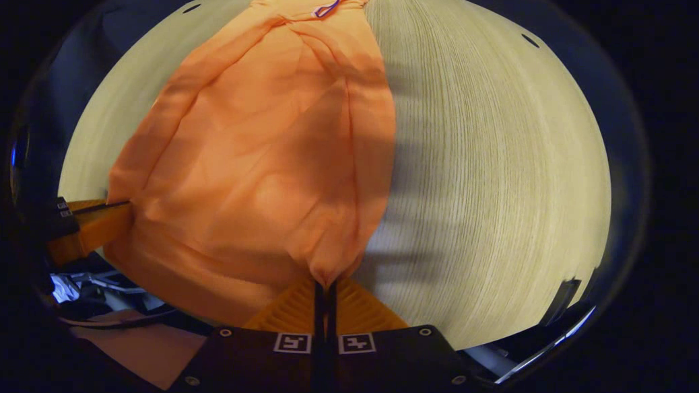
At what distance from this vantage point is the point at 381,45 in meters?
0.186

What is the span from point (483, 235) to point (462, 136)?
10.3cm

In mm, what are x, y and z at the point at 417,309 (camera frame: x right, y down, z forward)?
(64, 113, 159)

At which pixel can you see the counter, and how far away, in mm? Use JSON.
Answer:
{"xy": [495, 142], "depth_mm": 175}

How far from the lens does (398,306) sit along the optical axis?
16.0cm

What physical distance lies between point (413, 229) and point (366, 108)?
0.117 meters

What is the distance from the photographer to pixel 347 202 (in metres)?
0.157

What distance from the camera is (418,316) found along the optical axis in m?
0.158

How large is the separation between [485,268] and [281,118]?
24.6 cm

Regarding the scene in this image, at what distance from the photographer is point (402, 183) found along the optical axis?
0.171 m

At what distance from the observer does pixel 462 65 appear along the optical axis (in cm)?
18.7

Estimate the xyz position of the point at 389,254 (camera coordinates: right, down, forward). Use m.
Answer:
(0.033, 0.053, 0.166)

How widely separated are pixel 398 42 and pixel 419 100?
10.4 centimetres

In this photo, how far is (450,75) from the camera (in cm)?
18.3

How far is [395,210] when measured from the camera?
0.557 feet
